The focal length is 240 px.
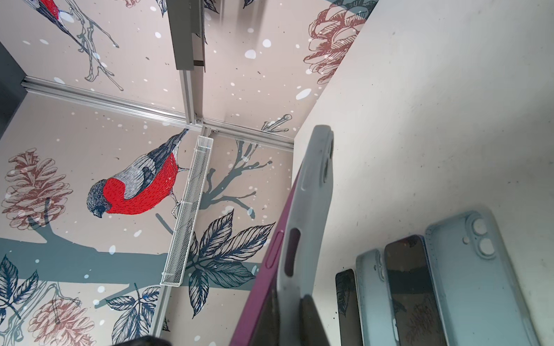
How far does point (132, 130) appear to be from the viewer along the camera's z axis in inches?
35.07

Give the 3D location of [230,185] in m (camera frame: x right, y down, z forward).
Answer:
(-0.175, 0.046, 0.914)

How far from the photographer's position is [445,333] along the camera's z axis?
22.7 centimetres

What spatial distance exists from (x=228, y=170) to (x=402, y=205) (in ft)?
2.332

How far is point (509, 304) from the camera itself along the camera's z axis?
0.185 m

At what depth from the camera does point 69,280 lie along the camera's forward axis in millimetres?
707

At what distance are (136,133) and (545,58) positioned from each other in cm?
101.8

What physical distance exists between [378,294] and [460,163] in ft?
0.661

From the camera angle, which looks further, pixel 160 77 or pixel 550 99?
pixel 160 77

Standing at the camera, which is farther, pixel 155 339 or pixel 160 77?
pixel 160 77

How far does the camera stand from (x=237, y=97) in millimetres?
828

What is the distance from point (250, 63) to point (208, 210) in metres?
0.486

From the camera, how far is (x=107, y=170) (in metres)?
0.827

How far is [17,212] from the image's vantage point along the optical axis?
73.1 cm

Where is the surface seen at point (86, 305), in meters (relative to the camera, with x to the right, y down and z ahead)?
(-0.533, 0.348, 0.697)

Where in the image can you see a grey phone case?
[314, 198]

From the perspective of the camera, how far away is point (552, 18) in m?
0.188

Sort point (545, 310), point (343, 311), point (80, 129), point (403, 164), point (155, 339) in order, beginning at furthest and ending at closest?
1. point (80, 129)
2. point (343, 311)
3. point (403, 164)
4. point (545, 310)
5. point (155, 339)
